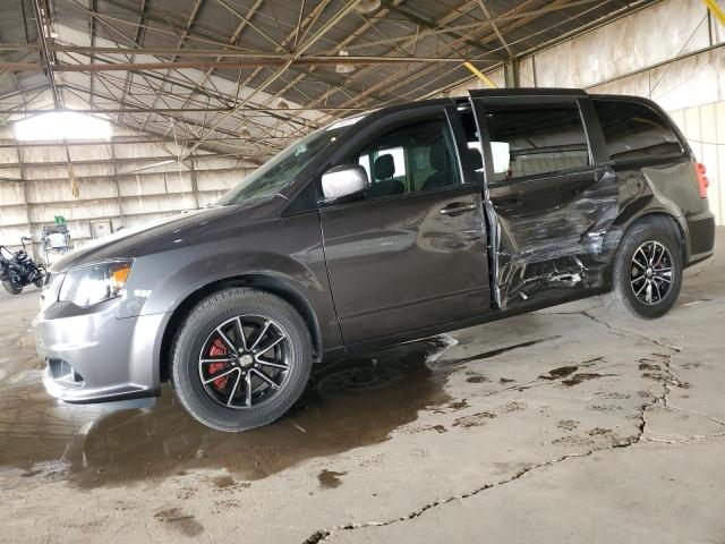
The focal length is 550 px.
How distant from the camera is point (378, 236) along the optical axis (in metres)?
3.04

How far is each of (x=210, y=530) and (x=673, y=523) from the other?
5.32 feet

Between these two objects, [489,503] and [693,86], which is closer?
[489,503]

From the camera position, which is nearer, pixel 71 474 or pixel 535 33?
pixel 71 474

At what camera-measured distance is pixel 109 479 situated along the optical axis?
2527 mm

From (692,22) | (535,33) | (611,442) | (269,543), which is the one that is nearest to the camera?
(269,543)

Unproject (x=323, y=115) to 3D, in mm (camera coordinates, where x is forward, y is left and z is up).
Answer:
(21922, 1560, 6262)

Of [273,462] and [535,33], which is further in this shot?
[535,33]

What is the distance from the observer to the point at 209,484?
7.87 ft

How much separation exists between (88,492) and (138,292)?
0.91m

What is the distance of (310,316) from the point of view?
299cm

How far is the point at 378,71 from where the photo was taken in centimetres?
1636

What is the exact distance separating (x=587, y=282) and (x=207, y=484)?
109 inches

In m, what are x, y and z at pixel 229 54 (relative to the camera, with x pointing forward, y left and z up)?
(11.66, 2.82, 4.60)

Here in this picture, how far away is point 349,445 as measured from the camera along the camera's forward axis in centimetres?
265

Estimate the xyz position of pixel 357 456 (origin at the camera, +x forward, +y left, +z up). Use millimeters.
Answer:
(2529, 23, -848)

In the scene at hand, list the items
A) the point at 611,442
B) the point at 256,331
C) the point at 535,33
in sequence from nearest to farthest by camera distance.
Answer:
the point at 611,442, the point at 256,331, the point at 535,33

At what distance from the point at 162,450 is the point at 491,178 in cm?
241

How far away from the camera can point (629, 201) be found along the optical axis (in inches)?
153

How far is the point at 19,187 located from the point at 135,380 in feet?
92.6

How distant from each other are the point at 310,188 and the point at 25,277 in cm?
1231

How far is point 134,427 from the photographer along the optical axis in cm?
317

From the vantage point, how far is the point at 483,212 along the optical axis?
3324 millimetres
